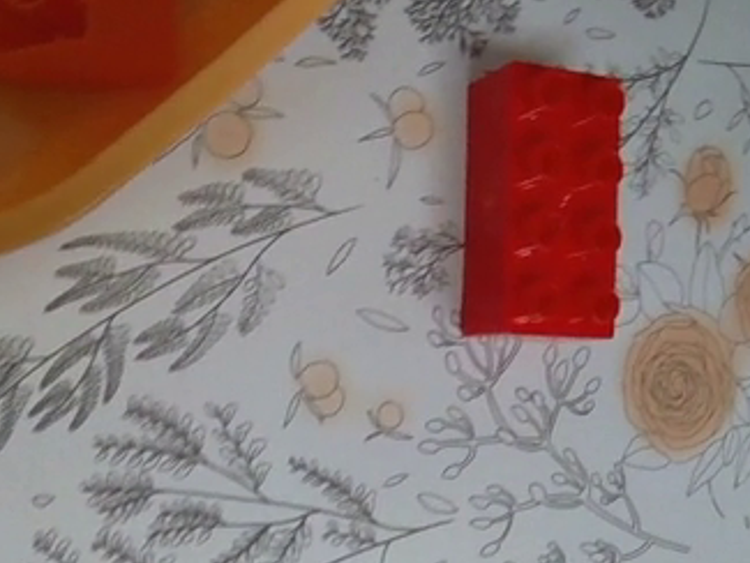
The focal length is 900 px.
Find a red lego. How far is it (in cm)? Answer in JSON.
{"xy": [545, 169], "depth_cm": 20.9}
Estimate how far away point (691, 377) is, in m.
0.25
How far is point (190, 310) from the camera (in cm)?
20.2
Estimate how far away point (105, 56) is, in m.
0.17
